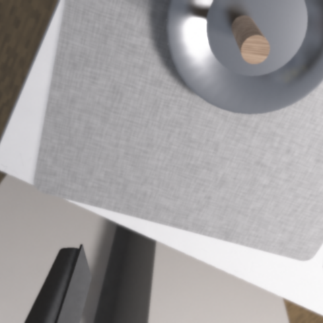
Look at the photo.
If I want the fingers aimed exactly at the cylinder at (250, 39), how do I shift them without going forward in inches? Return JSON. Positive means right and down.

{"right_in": 1.7, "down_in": -0.4}

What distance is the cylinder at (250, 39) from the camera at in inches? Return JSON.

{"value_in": 12.5}

